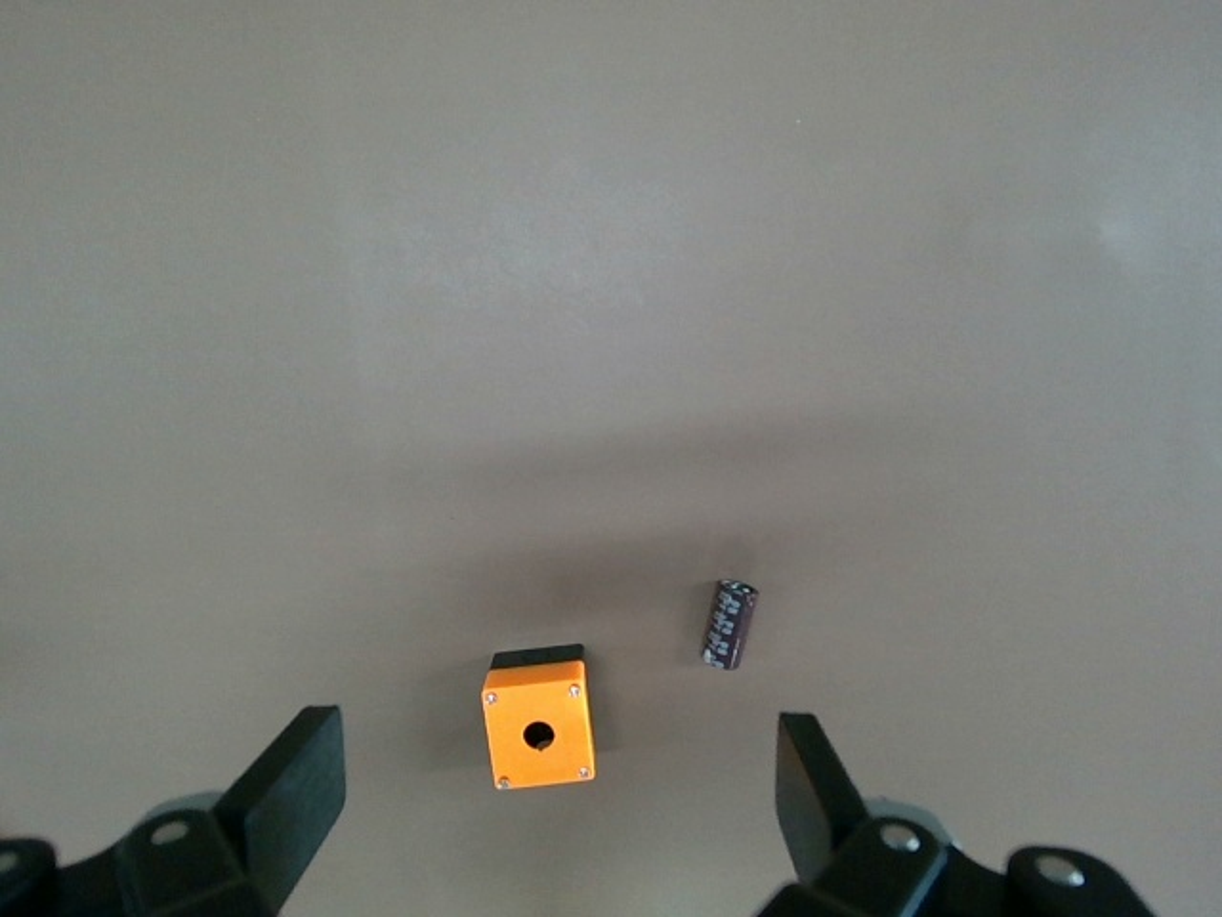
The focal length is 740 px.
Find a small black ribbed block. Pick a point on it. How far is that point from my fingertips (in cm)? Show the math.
Where the fingertips would meet: pixel (567, 730), depth ≈ 16.4 cm
Small black ribbed block: pixel (732, 625), depth ≈ 55.1 cm
Ahead = object depth − fingertip depth = 55.1 − 16.4 = 38.7 cm
Right of the fingertips ≈ 9.8 cm
Down from the fingertips ≈ 6.3 cm
Distance = √(ahead² + right² + down²) = √(38.7² + 9.8² + 6.3²) = 40.4 cm
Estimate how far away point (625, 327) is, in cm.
53.4
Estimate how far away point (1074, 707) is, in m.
0.599
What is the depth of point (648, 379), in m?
0.541
